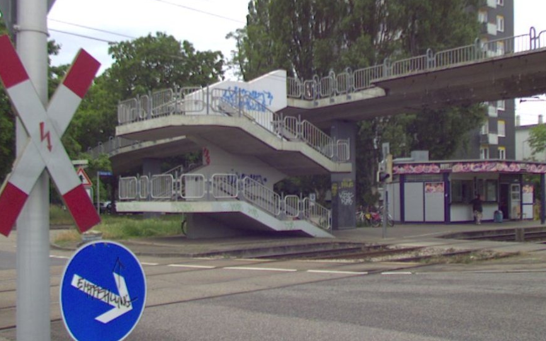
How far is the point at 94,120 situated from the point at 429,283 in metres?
53.7

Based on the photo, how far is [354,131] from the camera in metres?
29.7

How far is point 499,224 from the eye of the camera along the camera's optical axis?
3031cm

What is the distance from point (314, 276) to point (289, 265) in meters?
2.01

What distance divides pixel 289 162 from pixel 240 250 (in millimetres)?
9111

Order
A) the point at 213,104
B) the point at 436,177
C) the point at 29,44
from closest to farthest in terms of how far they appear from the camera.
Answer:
the point at 29,44
the point at 213,104
the point at 436,177

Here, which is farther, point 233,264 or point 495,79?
point 495,79

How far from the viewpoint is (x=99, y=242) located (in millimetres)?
20140

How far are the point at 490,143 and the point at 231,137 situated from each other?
2003 inches

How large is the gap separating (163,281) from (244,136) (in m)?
12.8

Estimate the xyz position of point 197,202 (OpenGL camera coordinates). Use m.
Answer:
(-2.50, -1.04, -20.95)

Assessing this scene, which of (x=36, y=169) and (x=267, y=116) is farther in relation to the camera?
(x=36, y=169)

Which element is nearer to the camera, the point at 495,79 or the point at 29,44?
the point at 29,44

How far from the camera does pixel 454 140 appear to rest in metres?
56.2

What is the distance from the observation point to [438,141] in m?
58.0

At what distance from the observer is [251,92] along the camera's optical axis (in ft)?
73.5

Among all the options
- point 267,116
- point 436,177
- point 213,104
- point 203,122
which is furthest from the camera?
point 436,177

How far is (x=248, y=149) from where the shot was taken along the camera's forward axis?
83.8 ft

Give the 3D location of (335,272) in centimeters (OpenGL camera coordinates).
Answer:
(120, -189, -1187)

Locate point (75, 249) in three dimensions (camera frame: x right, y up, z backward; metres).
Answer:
(-5.37, -2.10, -17.07)

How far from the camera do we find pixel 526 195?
120 feet

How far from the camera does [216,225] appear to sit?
80.1 ft

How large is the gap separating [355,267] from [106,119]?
167 feet
